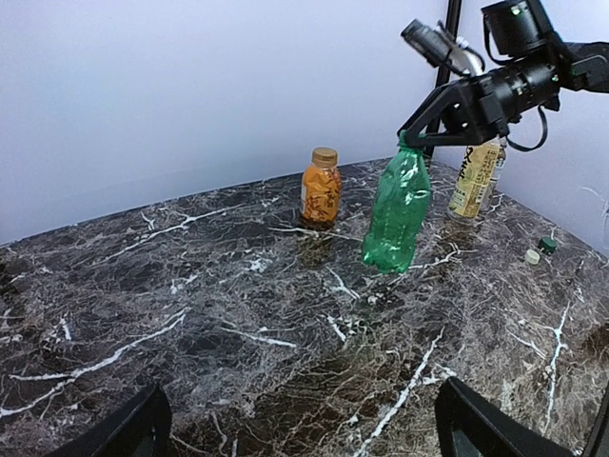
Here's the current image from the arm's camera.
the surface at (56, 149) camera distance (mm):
438
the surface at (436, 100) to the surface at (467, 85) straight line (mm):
37
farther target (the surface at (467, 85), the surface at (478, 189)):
surface at (478, 189)
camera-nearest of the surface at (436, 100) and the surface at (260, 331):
surface at (436, 100)
